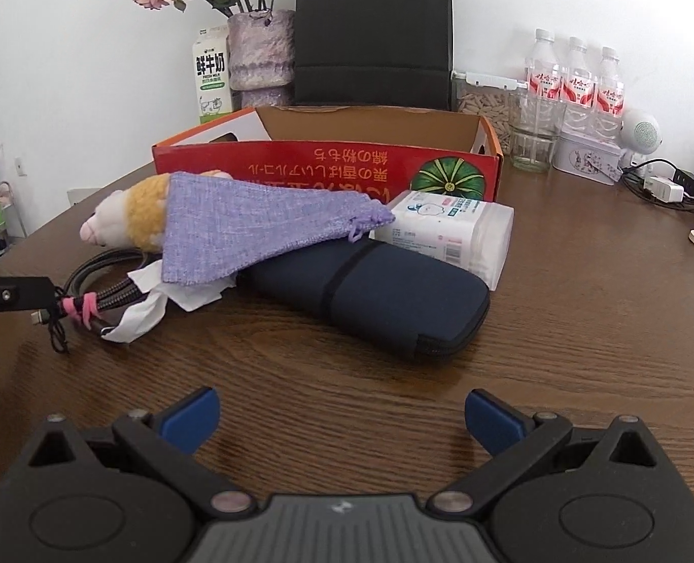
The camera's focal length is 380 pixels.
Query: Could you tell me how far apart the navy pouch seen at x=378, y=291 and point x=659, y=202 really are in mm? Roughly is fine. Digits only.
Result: 533
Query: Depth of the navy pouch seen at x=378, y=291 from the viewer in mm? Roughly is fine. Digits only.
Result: 189
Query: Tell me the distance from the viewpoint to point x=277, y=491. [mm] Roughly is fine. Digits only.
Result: 130
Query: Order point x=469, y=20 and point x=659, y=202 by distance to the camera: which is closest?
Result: point x=659, y=202
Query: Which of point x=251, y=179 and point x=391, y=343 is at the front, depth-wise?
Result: point x=391, y=343
